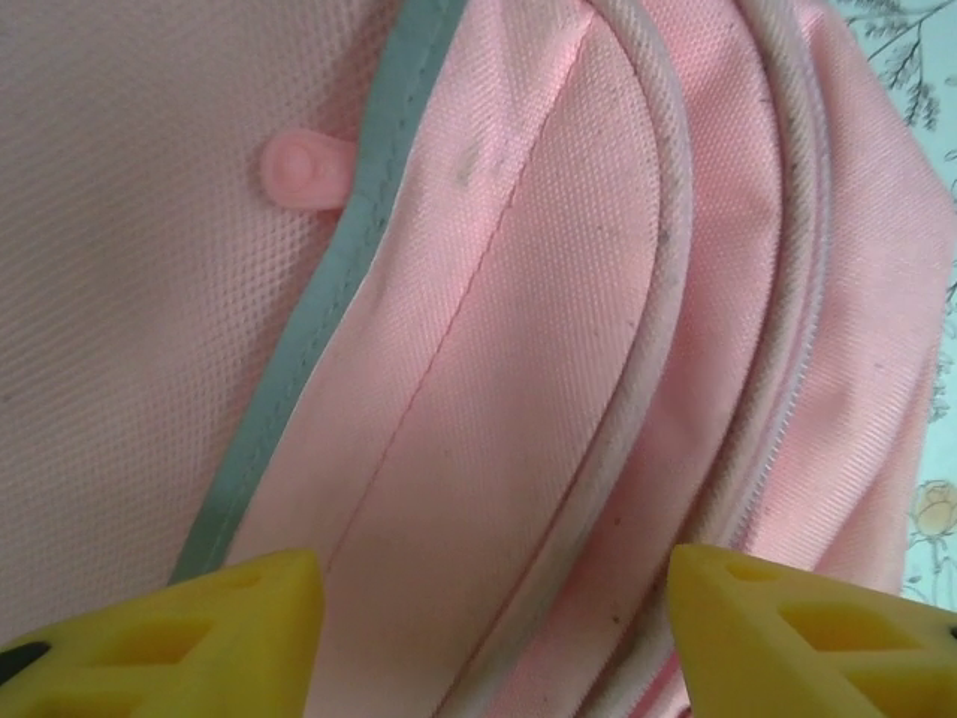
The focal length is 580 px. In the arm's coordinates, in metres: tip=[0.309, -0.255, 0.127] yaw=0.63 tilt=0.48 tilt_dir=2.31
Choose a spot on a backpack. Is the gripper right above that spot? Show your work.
Backpack: pixel (573, 295)
Where the gripper would land: (496, 563)
Gap right in the image: about 0.014 m
Gap up in the image: about 0.044 m
Image right, in the arm's axes = (cos(yaw), sin(yaw)) = (cos(0.63), sin(0.63)) = (0.808, 0.589)
Image up, in the arm's axes = (-sin(yaw), cos(yaw)) = (-0.589, 0.808)
Move = gap right * image right + gap up * image up = 0.014 * (0.808, 0.589) + 0.044 * (-0.589, 0.808) = (-0.015, 0.044) m
Goal = tip + move = (0.309, -0.255) + (-0.015, 0.044) = (0.294, -0.211) m
Distance to move = sqrt((-0.015)^2 + 0.044^2) = 0.046 m
Lined up (within 0.02 m)? 0.046 >= 0.02, so no
